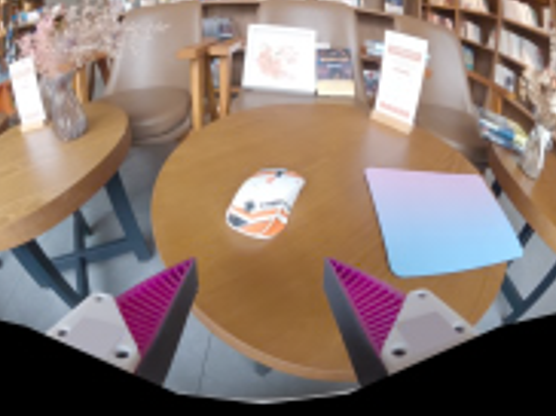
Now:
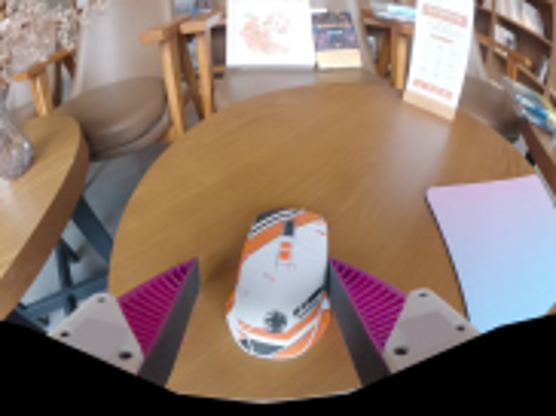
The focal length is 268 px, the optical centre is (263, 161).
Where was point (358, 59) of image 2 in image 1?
[352, 89]
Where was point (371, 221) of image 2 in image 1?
[320, 179]
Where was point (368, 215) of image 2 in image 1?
[319, 176]
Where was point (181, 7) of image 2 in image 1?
[207, 29]
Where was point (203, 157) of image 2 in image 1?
[220, 138]
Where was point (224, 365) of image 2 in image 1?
[218, 236]
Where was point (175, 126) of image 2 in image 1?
[194, 129]
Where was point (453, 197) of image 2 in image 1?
[386, 175]
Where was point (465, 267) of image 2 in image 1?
[384, 212]
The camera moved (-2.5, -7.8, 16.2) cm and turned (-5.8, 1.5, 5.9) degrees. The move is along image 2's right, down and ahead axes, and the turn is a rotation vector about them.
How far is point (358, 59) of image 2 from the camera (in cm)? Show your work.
Match in image 1: (352, 89)
Lens distortion: too large to triangulate
Estimated depth ≈ 80.3 cm
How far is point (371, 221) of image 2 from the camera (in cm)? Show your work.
Match in image 1: (320, 179)
Lens distortion: too large to triangulate
Estimated depth ≈ 23.3 cm
